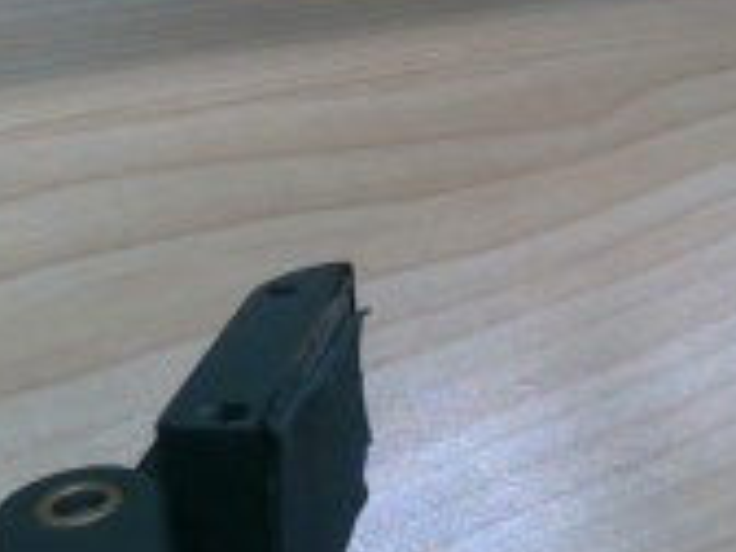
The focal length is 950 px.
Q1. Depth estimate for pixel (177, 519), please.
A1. 3.1 in

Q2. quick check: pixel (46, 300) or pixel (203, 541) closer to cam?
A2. pixel (203, 541)

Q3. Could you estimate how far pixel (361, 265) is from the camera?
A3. 6.2 in

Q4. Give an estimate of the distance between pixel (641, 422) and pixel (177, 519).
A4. 3.5 in

